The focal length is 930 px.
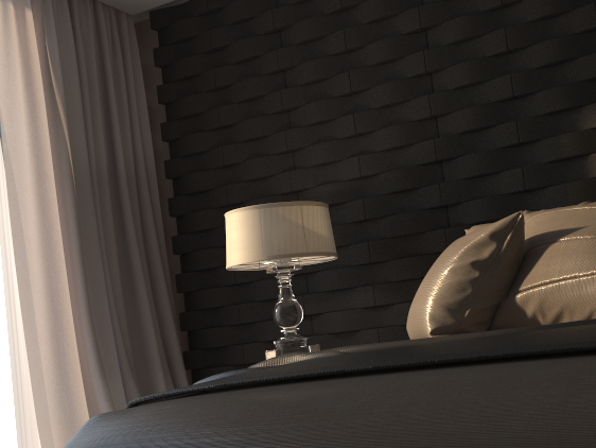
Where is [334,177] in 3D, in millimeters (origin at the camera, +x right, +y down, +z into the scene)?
(176, -217, 4432)

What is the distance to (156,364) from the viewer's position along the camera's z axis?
4648 mm

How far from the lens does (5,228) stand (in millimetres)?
4242

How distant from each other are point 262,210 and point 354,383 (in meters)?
1.92

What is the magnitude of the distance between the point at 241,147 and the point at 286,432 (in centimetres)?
304

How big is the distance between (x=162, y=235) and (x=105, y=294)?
60 cm

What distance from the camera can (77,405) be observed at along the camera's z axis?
4263 mm

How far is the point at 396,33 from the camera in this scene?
167 inches

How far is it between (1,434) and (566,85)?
2.73m

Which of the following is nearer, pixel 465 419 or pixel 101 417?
pixel 465 419

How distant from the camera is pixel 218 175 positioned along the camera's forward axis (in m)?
4.86

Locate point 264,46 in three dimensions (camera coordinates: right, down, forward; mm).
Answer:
(-154, -870, 4699)

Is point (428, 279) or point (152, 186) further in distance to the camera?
point (152, 186)

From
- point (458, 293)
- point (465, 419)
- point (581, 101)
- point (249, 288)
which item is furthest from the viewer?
point (249, 288)

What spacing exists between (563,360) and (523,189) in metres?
2.20

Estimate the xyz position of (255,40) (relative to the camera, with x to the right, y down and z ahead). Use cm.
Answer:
(-20, -90, 472)

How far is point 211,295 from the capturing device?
190 inches

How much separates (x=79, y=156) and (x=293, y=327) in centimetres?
143

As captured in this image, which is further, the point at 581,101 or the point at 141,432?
the point at 581,101

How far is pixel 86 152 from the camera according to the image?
4635mm

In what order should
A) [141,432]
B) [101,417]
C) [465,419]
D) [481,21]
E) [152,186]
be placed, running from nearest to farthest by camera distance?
[465,419], [141,432], [101,417], [481,21], [152,186]

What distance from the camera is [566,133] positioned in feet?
12.3

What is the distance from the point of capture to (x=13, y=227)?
4238 millimetres
